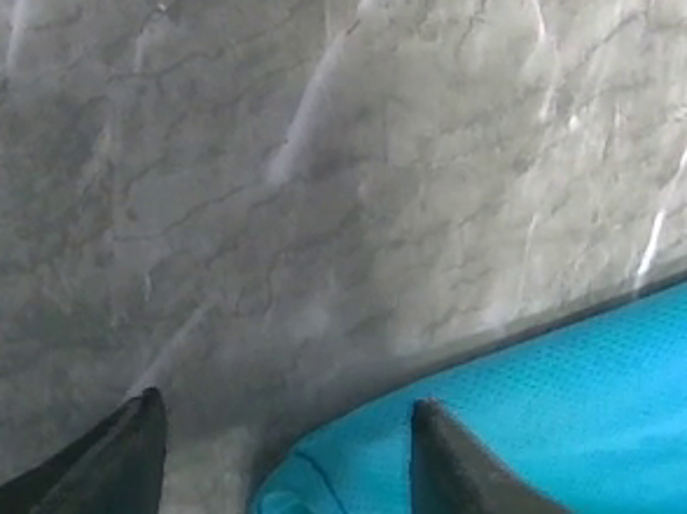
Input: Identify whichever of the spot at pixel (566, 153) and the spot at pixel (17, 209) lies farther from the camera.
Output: the spot at pixel (566, 153)
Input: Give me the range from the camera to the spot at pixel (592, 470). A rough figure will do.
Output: 19 cm
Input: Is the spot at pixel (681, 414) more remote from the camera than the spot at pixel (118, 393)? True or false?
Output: true
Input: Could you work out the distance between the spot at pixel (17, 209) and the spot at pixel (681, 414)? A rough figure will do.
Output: 14 cm
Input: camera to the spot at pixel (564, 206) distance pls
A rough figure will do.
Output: 17 cm
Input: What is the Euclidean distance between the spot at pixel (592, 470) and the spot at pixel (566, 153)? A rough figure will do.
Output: 7 cm
